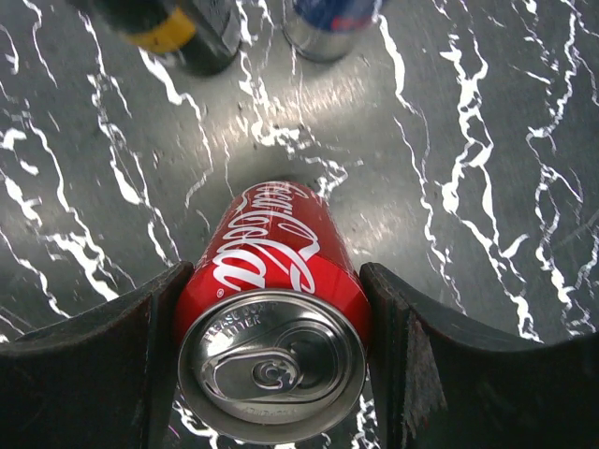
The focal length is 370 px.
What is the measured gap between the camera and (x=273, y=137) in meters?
0.25

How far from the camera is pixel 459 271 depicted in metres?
0.28

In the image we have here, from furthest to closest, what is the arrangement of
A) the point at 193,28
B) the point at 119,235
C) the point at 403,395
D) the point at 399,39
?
the point at 119,235, the point at 399,39, the point at 193,28, the point at 403,395

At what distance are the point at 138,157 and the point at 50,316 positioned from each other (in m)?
0.14

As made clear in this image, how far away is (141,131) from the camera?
0.791 ft

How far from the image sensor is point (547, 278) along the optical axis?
27.9cm

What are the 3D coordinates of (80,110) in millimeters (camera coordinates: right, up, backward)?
(-143, 76, -236)

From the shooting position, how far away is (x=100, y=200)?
25.0cm

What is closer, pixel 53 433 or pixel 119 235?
pixel 53 433

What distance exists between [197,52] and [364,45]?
0.11 metres

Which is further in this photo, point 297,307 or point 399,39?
point 399,39

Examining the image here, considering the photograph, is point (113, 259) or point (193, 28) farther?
point (113, 259)

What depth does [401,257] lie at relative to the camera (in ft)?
0.89

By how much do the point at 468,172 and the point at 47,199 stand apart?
0.956 ft

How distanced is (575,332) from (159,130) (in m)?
0.35

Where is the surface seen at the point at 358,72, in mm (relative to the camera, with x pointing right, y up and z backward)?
(38, 101, -239)

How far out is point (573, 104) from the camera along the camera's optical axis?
25.0 cm

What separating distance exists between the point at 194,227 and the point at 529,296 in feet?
0.85

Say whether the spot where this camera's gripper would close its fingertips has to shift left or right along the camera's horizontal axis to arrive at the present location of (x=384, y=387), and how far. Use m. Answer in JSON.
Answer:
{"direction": "right", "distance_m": 0.033}

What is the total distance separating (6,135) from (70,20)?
85 millimetres

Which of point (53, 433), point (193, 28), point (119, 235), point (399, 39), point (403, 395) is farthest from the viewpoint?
point (119, 235)

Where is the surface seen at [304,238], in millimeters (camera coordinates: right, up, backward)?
(1, -3, -123)

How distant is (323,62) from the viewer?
0.24m

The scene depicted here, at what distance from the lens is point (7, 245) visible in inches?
10.00

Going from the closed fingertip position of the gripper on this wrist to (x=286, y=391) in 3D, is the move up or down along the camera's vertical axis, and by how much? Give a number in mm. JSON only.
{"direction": "down", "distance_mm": 30}

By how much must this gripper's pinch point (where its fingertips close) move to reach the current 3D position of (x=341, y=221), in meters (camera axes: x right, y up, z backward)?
(0.037, 0.022, -0.112)

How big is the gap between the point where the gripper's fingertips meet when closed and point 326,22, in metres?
0.11
